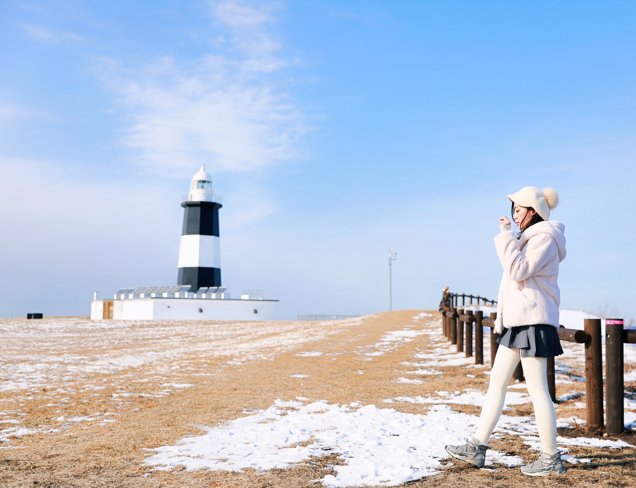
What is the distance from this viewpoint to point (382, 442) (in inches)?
179

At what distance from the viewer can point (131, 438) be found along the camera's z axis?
192 inches

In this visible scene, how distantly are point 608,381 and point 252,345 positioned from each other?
38.7 feet

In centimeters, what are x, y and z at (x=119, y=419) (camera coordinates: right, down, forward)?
(-224, 199, 584)

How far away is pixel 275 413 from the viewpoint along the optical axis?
590 cm

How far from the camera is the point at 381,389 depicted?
25.0 ft

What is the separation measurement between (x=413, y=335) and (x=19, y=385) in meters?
12.1

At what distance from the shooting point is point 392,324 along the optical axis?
21812 millimetres

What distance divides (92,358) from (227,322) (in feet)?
63.9

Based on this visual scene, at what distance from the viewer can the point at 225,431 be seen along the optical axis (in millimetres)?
5090

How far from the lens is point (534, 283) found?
3547 mm

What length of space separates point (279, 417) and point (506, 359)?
293 centimetres

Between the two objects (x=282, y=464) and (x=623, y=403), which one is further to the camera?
(x=623, y=403)

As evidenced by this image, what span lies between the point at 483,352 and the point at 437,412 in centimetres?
584

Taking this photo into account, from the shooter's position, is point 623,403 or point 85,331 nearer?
point 623,403

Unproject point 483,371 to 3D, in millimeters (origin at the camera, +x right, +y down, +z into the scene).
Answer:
(2903, 2239, 9070)

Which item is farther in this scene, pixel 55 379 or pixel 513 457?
pixel 55 379

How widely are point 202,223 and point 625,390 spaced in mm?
40825

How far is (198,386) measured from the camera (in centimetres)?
807

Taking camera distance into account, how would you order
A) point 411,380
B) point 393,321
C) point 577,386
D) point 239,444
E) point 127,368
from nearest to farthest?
1. point 239,444
2. point 577,386
3. point 411,380
4. point 127,368
5. point 393,321

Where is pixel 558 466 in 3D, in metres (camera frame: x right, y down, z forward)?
(1.65, 1.53, 3.55)

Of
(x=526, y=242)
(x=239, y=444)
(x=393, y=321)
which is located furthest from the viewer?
(x=393, y=321)

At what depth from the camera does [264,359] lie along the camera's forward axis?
11891mm
